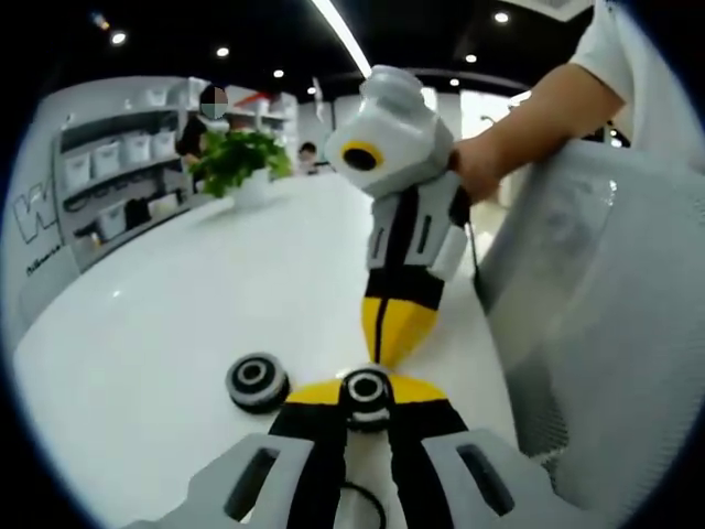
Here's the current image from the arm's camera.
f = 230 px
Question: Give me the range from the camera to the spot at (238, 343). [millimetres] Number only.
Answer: 178

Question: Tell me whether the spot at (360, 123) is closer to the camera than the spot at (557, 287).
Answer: yes

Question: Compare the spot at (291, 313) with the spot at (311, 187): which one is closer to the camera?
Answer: spot at (291, 313)

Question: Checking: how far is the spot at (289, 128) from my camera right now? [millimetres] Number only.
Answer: 3767

